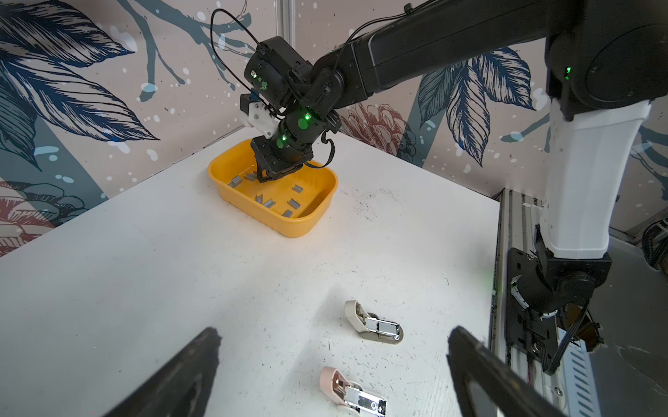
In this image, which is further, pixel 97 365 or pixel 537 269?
pixel 537 269

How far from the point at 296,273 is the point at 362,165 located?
34.0cm

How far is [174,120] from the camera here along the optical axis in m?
0.551

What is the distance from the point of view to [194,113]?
1.915 feet

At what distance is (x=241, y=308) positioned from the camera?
357 millimetres

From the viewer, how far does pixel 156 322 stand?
1.089 ft

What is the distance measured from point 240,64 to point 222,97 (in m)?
0.097

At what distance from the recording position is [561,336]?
0.380 meters

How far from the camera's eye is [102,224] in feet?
1.393

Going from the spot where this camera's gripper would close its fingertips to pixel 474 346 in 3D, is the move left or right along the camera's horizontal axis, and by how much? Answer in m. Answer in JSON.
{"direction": "right", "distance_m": 0.049}

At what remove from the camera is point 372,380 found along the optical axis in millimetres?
315

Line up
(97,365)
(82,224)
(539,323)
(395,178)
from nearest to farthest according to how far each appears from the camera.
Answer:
1. (97,365)
2. (539,323)
3. (82,224)
4. (395,178)

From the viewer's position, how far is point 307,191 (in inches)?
21.12

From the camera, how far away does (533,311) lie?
1.274 ft

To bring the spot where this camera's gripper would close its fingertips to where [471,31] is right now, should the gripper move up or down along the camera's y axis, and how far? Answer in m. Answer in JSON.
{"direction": "up", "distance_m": 0.193}

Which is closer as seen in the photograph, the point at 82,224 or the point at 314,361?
the point at 314,361

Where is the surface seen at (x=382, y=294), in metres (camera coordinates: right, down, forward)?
(0.085, 0.145, 0.397)

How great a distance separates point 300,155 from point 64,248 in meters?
0.415

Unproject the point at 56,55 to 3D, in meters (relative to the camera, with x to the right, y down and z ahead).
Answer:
(-0.426, -0.214, 0.361)

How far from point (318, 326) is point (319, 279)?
2.81 inches

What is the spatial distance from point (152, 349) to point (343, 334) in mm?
257

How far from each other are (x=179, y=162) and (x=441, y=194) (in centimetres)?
64.5

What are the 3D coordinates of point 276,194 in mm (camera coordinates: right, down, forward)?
(-124, -18, 520)

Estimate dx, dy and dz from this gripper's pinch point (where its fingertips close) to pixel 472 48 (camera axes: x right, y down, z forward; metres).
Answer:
(0.129, -0.183, 0.121)

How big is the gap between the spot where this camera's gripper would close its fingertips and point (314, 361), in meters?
0.275

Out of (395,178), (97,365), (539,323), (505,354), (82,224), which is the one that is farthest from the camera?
(395,178)

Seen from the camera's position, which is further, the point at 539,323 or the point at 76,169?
the point at 76,169
